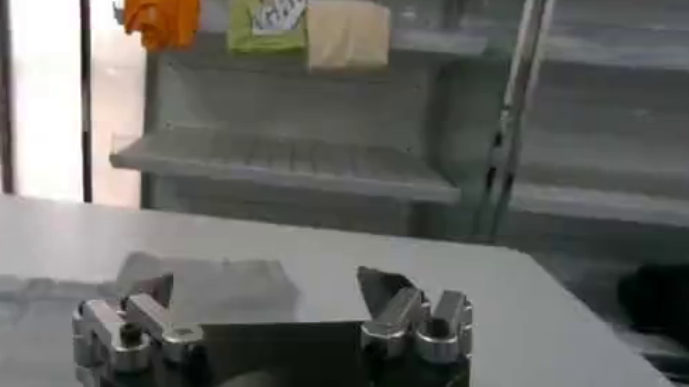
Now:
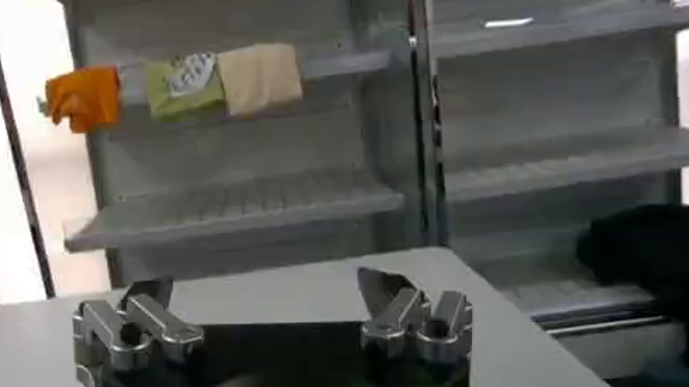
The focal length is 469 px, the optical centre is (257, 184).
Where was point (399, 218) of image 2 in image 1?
[447, 213]
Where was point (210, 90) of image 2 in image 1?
[293, 36]
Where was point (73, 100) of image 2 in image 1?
[151, 13]
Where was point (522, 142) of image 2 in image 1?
[589, 167]
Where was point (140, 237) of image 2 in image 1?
[185, 168]
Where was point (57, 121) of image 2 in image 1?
[128, 32]
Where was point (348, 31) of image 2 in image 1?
[442, 8]
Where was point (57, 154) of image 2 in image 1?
[115, 65]
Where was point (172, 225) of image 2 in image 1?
[220, 164]
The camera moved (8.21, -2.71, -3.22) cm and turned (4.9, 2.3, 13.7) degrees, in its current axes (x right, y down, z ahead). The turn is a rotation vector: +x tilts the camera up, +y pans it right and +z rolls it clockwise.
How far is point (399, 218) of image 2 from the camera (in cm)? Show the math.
Same point in image 1: (447, 213)
Lens distortion: small
Without the rotation = (447, 213) rotated by (-4.9, -2.3, -13.7) degrees = (433, 209)
Shift in x = 433 - 399 = 34 px
Pixels from centre = 433 - 257 = 176 px
Depth = (focal length * move right - pixels from centre * move ahead) / shift = (469 * 8.21 - 176 * (-3.22)) / 34 = (3850.49 - (-566.72)) / 34 = 4417.21 / 34 = 129.9 cm
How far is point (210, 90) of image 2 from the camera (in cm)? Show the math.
Same point in image 1: (293, 36)
Lens distortion: small
Without the rotation = (293, 36) rotated by (-4.9, -2.3, -13.7) degrees = (243, 77)
Shift in x = 243 - 210 = 33 px
Pixels from centre = 243 - 257 = -14 px
Depth = (focal length * move right - pixels from centre * move ahead) / shift = (469 * 8.21 - (-14) * (-3.22)) / 33 = (3850.49 - 45.08) / 33 = 3805.41 / 33 = 115.3 cm
